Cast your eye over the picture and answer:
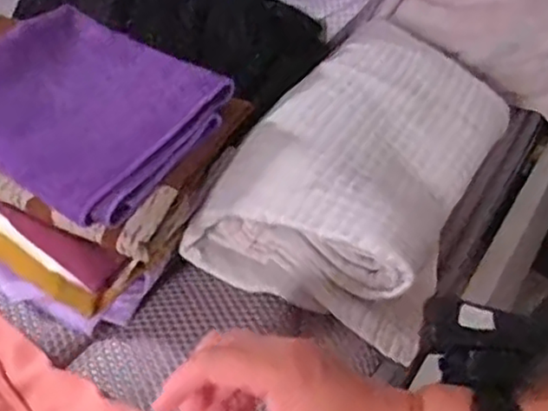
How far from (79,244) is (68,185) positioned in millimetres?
44

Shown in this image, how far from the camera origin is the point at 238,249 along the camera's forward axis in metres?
0.503

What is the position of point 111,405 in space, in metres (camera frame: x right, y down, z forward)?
(-0.097, 0.121, 0.420)

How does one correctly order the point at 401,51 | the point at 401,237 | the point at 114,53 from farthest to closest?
the point at 401,51, the point at 114,53, the point at 401,237

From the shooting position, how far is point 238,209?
0.448 m

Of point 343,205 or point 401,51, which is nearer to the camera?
point 343,205

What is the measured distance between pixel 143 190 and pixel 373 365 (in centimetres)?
19.7

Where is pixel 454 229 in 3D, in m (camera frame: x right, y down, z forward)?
(0.139, 0.019, 0.501)

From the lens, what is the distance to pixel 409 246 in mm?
440

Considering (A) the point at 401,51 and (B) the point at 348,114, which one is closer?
(B) the point at 348,114

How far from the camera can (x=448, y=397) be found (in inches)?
13.41

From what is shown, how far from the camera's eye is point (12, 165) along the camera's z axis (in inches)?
16.83

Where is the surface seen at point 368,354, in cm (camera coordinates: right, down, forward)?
(6.7, 10.4, 46.2)

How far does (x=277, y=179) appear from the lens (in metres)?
0.457

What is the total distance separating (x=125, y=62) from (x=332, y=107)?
153 millimetres

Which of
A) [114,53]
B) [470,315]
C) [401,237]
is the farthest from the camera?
[114,53]

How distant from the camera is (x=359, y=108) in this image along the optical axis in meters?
0.511

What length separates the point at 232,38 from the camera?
0.572m

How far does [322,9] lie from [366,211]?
0.214 metres

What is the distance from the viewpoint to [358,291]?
0.457 m

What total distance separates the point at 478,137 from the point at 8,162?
34.7 cm

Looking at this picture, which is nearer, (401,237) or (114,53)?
(401,237)

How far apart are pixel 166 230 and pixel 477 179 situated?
0.259 meters
